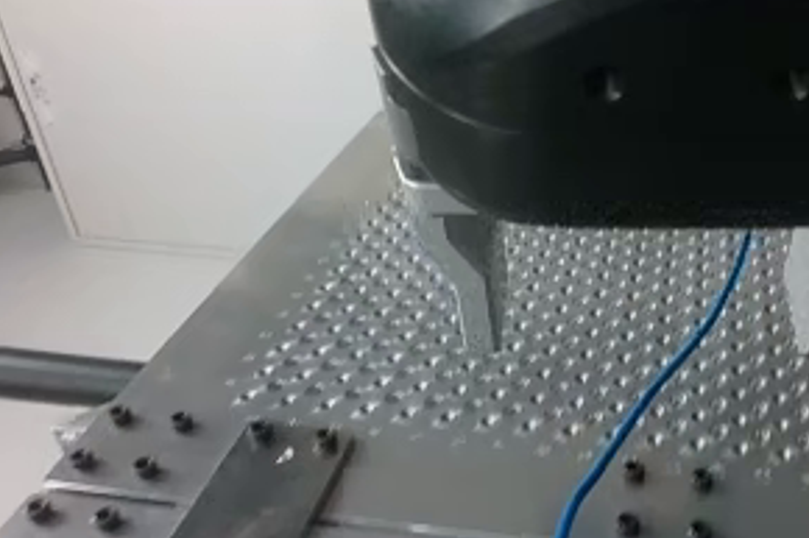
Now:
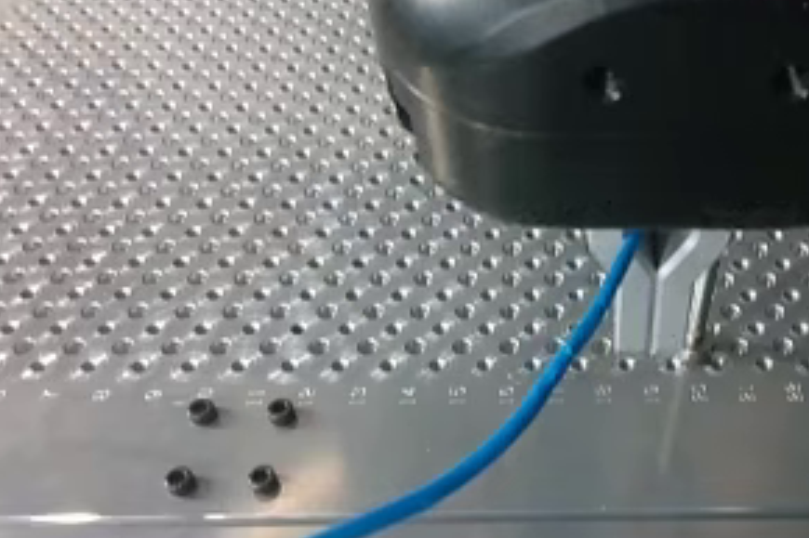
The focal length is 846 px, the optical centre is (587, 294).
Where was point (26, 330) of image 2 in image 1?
[471, 391]
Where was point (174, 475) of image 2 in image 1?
[620, 519]
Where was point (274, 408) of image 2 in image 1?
[698, 475]
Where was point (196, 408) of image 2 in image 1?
[630, 467]
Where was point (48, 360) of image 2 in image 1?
[494, 416]
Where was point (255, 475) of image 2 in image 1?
[689, 529]
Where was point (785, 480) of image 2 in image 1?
out of view
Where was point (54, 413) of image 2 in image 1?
[506, 458]
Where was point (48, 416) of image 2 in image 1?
[503, 460]
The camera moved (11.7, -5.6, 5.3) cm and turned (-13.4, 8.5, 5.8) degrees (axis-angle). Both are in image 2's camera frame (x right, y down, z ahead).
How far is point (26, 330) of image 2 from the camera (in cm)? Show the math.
Match in image 1: (471, 391)
Lens distortion: small
Corrected for the turn = (471, 391) rotated by (13.4, -8.5, -5.8) degrees = (340, 210)
Shift in x = 340 - 26 = 314 px
Pixels from centre = 340 - 587 = -247 px
Depth = (focal length * move right - pixels from centre * move ahead) / shift = (846 * 11.7 - (-247) * 5.3) / 314 = (9898.2 - (-1309.1)) / 314 = 11207.3 / 314 = 35.7 cm
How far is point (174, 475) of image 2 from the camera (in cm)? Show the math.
Match in image 1: (620, 519)
Lens distortion: small
Corrected for the turn = (620, 519) rotated by (13.4, -8.5, -5.8) degrees = (507, 318)
Shift in x = 507 - 174 = 333 px
Pixels from centre = 507 - 587 = -80 px
Depth = (focal length * move right - pixels from centre * move ahead) / shift = (846 * 11.7 - (-80) * 5.3) / 333 = (9898.2 - (-424)) / 333 = 10322.2 / 333 = 31.0 cm
